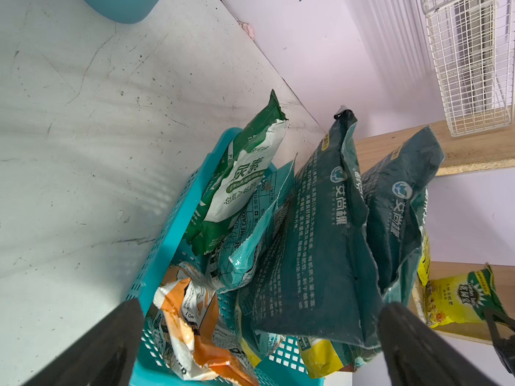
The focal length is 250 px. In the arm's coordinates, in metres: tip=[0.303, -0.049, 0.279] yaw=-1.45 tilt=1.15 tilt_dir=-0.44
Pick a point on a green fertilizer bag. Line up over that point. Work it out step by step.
Green fertilizer bag: pixel (212, 226)
Where the gripper would land: (69, 301)
Error right in the picture: about 0.091 m
Error up in the picture: about 0.072 m
Picture right, in the arm's axes = (cos(yaw), sin(yaw)) = (cos(-1.45), sin(-1.45)) = (0.121, -0.993)
Picture up, in the arm's axes = (-sin(yaw), cos(yaw)) = (0.993, 0.121)
Move = error right * picture right + error up * picture up = 0.091 * (0.121, -0.993) + 0.072 * (0.993, 0.121) = (0.083, -0.082) m
New position = tip + move = (0.303, -0.049) + (0.083, -0.082) = (0.386, -0.131) m
Distance to move = sqrt(0.083^2 + (-0.082)^2) = 0.117 m
Already lined up (within 0.02 m)? 0.117 >= 0.02, so no
